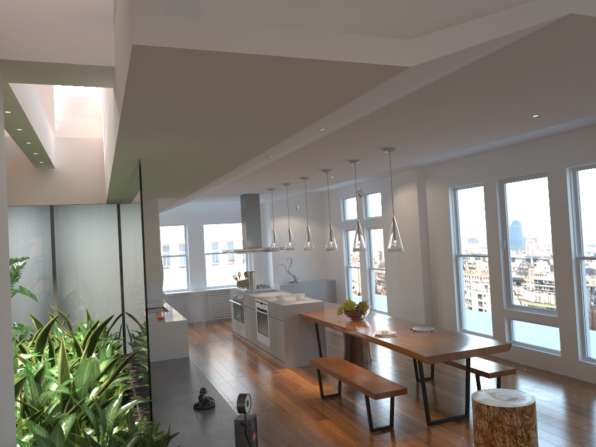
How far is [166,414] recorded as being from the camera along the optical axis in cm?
411

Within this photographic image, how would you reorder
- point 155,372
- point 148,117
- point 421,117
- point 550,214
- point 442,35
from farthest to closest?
point 550,214, point 155,372, point 421,117, point 148,117, point 442,35

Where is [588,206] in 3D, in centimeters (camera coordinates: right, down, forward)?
(315, -19, 561)

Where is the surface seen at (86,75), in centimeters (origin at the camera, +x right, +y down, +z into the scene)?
(-104, -73, 254)

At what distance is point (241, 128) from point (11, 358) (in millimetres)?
1505

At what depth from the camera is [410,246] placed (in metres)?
8.40

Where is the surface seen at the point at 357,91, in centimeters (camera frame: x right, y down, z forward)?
(23, -50, 196)

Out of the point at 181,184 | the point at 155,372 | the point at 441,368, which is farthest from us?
the point at 441,368

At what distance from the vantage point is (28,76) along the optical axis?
251 cm

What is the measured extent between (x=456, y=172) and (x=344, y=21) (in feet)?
19.9

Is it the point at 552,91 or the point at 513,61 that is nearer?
the point at 513,61

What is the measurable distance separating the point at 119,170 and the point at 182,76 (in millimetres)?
2172

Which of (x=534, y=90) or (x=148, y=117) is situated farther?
(x=534, y=90)

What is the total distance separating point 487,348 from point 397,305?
4712 millimetres

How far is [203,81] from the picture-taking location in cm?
174

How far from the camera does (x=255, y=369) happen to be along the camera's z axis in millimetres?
6837

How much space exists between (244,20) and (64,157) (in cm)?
536

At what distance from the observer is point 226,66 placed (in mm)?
1598

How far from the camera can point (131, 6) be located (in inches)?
54.6

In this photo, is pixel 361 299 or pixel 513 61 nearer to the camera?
pixel 513 61

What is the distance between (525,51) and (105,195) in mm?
5335

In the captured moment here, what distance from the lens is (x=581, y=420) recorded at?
4.49m

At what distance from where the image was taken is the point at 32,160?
5.60 m
